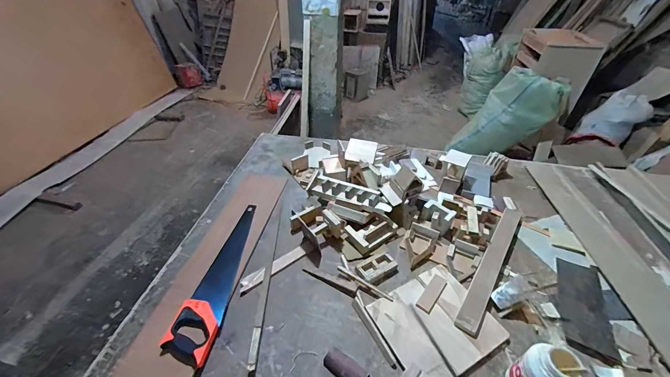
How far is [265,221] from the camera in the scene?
3.377ft

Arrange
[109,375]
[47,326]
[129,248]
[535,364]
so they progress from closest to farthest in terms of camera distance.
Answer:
[535,364] < [109,375] < [47,326] < [129,248]

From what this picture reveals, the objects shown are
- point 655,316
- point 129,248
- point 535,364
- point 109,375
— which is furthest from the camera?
point 129,248

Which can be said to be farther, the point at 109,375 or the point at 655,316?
the point at 655,316

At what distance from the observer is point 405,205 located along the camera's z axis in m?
1.051

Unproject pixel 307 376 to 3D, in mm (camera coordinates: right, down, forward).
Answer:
(-63, 431, 667)

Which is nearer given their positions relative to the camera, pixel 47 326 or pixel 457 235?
pixel 457 235

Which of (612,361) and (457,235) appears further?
(457,235)

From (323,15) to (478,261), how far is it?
4.902 feet

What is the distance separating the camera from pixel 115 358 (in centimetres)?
70.3

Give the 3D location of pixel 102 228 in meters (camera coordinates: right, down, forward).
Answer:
(-1.808, 0.311, 2.258)

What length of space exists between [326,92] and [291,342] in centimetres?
155.4

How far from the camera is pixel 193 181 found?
8.493 feet

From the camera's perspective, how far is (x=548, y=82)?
2295 millimetres

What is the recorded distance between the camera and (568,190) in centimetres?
118.4

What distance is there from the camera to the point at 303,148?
140.3 cm

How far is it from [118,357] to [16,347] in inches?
58.97

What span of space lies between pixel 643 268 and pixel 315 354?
105.8 cm

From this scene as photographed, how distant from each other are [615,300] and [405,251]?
0.578 meters

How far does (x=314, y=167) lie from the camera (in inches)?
49.79

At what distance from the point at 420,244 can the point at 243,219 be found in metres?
0.611

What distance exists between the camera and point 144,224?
7.071 feet

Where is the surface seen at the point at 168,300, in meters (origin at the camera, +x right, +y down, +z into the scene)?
(-0.459, 0.308, 0.799)
